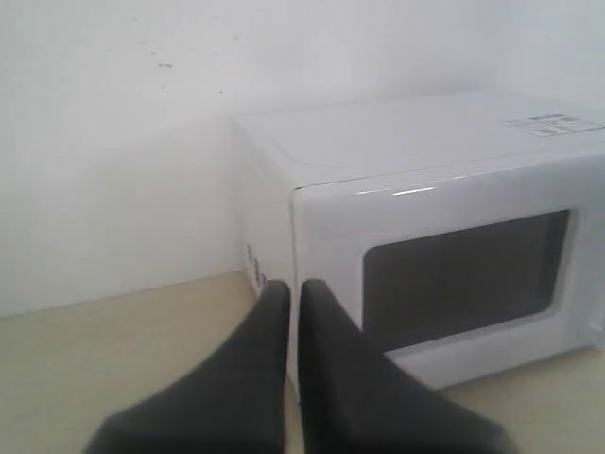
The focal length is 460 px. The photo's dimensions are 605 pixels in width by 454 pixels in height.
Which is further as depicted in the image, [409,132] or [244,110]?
[244,110]

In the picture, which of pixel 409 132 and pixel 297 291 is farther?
pixel 409 132

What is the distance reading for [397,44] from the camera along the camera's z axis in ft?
2.035

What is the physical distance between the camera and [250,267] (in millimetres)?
668

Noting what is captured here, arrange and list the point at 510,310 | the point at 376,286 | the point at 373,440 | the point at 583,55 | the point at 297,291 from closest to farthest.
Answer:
the point at 373,440 < the point at 297,291 < the point at 376,286 < the point at 510,310 < the point at 583,55

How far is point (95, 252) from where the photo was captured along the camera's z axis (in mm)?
637

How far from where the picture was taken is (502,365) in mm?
517

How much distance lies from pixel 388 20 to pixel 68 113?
403mm

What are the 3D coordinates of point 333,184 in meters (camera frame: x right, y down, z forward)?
(0.027, -0.018, 0.386)

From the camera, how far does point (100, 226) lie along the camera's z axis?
622 millimetres

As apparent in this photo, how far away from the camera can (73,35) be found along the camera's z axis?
1.609 ft

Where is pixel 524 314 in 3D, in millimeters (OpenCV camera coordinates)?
(239, 116, 502)

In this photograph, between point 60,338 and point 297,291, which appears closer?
point 297,291

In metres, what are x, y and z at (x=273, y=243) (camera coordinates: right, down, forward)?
(-0.028, 0.039, 0.487)

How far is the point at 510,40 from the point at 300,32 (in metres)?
0.325

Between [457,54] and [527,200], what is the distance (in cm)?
31.8

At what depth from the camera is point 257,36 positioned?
55.3cm

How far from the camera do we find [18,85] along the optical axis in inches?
19.61

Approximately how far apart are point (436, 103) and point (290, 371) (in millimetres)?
582

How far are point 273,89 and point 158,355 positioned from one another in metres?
0.362

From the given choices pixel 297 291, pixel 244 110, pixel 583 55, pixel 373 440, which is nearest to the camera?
pixel 373 440

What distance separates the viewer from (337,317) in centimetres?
9.5

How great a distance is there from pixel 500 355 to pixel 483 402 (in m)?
0.053
